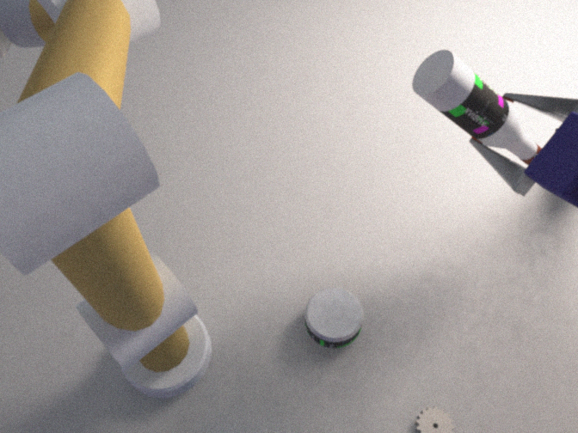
The depth of the spot at pixel (313, 301) is 0.74 meters.
The distance from the camera to the gear @ (434, 420) is 0.66 meters.
From the look of it, the bottle @ (472, 104) is 0.60 meters from the camera.
Measured in 3D, the distance from the gear @ (434, 420) to the bottle @ (472, 104) is 0.41 meters.
